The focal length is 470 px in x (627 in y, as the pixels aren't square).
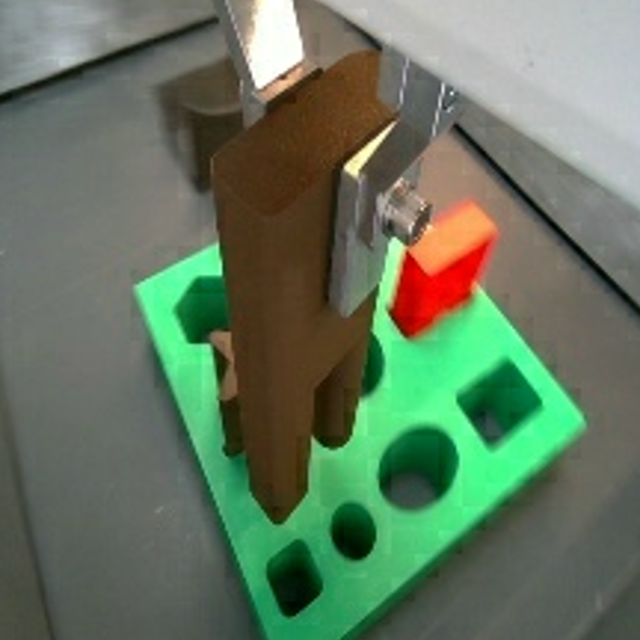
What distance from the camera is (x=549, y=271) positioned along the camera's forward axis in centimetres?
44.6

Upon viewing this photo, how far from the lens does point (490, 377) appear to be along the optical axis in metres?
0.336

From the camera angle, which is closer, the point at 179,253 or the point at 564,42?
the point at 564,42

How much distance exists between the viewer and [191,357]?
1.032ft

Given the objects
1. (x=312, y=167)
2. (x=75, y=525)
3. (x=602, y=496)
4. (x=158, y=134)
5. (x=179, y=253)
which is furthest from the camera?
(x=158, y=134)

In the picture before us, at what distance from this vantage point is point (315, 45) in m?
0.612

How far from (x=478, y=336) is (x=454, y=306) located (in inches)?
0.90

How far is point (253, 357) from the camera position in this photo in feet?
0.509

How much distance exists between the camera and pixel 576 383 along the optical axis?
15.28 inches

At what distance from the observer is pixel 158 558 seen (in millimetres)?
297

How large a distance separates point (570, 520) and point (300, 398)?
9.96 inches

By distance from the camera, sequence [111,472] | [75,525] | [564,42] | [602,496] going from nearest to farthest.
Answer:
1. [564,42]
2. [75,525]
3. [111,472]
4. [602,496]

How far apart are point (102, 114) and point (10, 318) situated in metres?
0.226

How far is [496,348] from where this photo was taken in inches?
13.22

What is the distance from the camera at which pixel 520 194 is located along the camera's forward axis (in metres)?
0.496

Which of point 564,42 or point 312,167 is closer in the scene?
point 564,42

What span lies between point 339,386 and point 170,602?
17.0cm

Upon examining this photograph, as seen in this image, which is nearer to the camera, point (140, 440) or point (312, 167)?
point (312, 167)

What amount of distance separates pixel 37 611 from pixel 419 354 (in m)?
0.277

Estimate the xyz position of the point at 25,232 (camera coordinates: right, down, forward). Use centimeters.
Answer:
(-28.2, -6.3, 42.6)

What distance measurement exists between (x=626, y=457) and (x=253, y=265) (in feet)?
1.147

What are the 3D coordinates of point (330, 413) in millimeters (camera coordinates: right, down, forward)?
(5, 34, 225)

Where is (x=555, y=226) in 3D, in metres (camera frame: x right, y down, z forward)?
(0.231, -0.068, 0.473)
